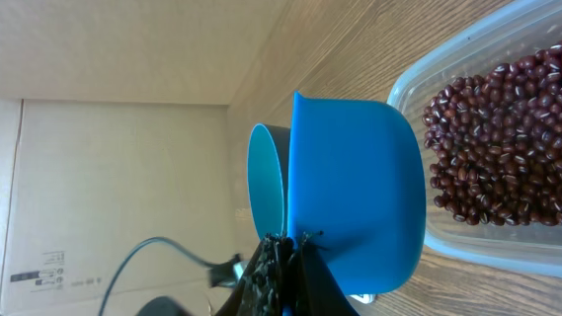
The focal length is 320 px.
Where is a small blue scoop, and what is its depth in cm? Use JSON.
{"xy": [356, 191], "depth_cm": 10.0}
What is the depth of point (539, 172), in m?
0.17
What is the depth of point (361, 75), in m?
0.38
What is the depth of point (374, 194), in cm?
10.1
